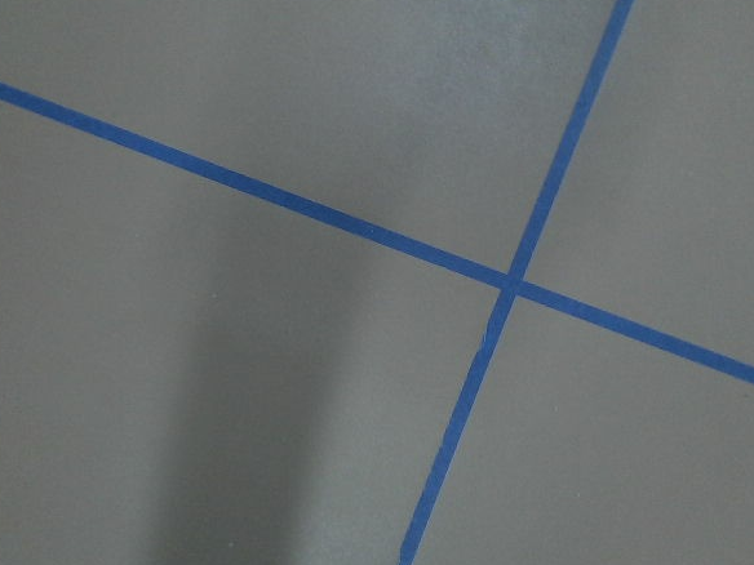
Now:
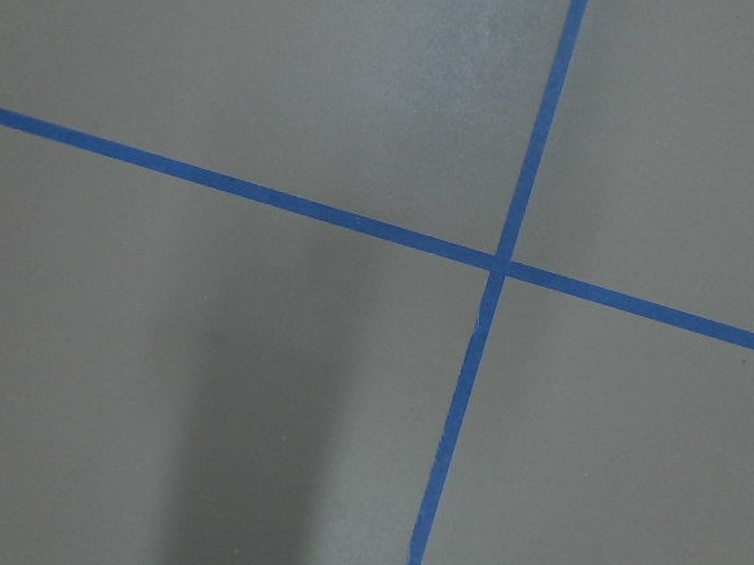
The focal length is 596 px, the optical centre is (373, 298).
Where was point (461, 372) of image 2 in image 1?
[464, 387]
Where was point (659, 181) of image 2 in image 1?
[679, 211]
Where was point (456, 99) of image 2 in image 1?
[481, 112]
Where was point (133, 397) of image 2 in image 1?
[139, 389]
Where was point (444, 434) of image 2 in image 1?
[442, 446]
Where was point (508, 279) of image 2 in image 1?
[518, 298]
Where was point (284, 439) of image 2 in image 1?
[285, 440]
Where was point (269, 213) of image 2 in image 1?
[284, 215]
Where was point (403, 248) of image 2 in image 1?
[416, 260]
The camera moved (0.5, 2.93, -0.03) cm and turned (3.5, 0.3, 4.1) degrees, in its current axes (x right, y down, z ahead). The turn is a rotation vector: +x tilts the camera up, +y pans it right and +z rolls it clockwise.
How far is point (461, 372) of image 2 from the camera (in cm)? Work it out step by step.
Match in image 1: (464, 387)
Lens distortion: small
With the camera's turn undone = (464, 387) rotated by (-3.5, -0.3, -4.1) degrees = (469, 418)
Shift in y = 418 - 372 = 46 px
Pixels from centre = 418 - 298 = 120 px
Depth = (focal length * move down - pixels from centre * move ahead) / shift = (596 * 2.93 - 120 * (-0.03)) / 46 = (1746.28 - (-3.6)) / 46 = 1749.88 / 46 = 38.0 cm
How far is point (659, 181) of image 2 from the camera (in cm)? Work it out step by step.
Match in image 1: (679, 211)
Lens distortion: small
With the camera's turn undone = (679, 211) rotated by (-3.5, -0.3, -4.1) degrees = (667, 227)
Shift in y = 227 - 181 = 46 px
Pixels from centre = 227 - 298 = -71 px
Depth = (focal length * move down - pixels from centre * move ahead) / shift = (596 * 2.93 - (-71) * (-0.03)) / 46 = (1746.28 - 2.13) / 46 = 1744.15 / 46 = 37.9 cm
